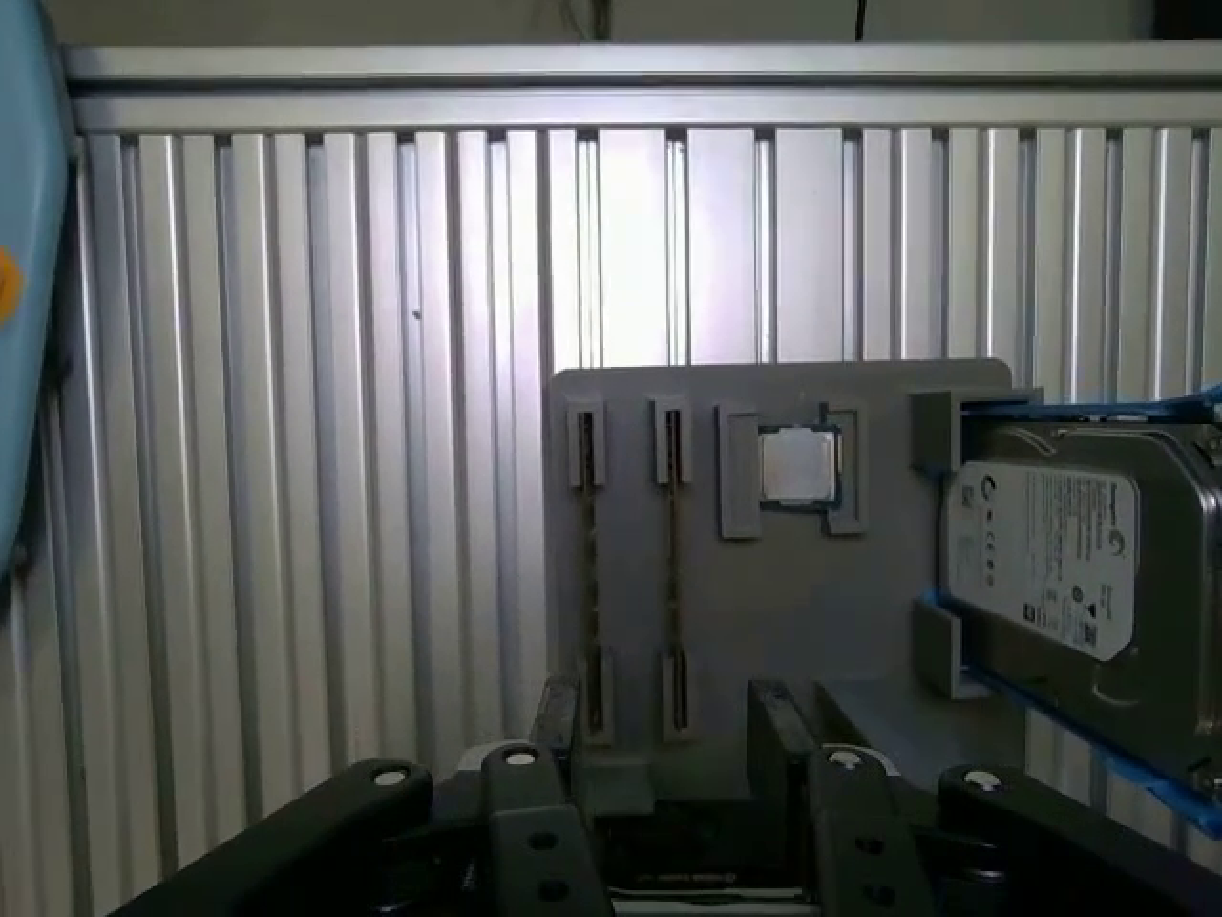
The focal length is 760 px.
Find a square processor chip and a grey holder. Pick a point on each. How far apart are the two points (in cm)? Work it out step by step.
Square processor chip: pixel (797, 465), depth ≈ 32.5 cm
Grey holder: pixel (766, 612), depth ≈ 33.6 cm
Offset in the image plane ≈ 6.6 cm
Depth offset = 33.6 - 32.5 = 1.1 cm
Distance = sqrt(offset in the image plane^2 + depth offset^2) = sqrt(6.6^2 + 1.1^2) = 6.7 cm
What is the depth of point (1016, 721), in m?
0.346
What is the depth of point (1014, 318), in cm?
34.0
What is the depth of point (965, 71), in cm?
32.9
